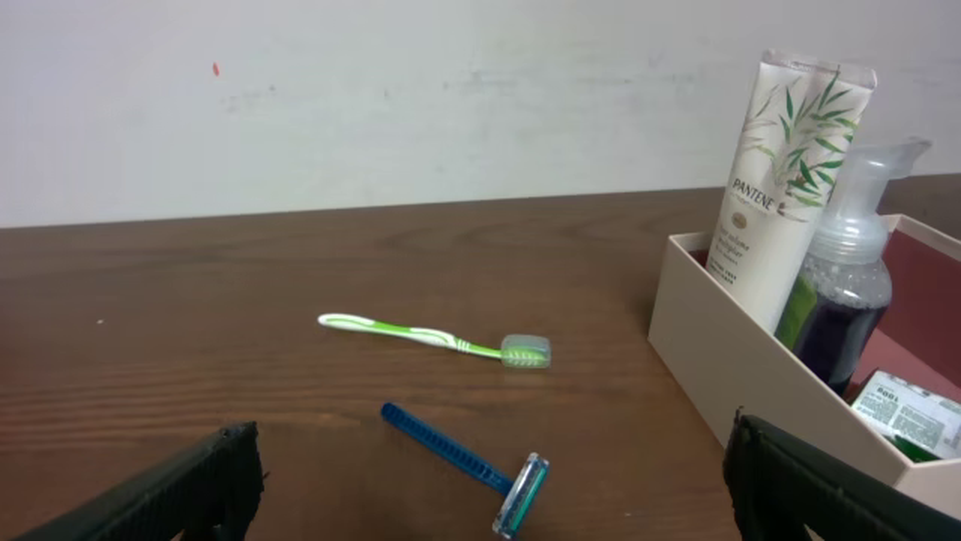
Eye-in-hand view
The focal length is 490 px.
The horizontal offset in the image from the tool tip to the blue razor at 518,490 is 0.7 inches to the right.
The arm brings its fingertips to the white Pantene tube at 813,92 by translating the gripper 6.3 inches to the right, 1.9 inches up and 7.1 inches forward.
The Euclidean distance from the gripper fingertips to the green toothbrush at 526,350 is 10.4 inches.
Relative to the camera, the blue razor at 518,490 sits at a depth of 10.1 inches.
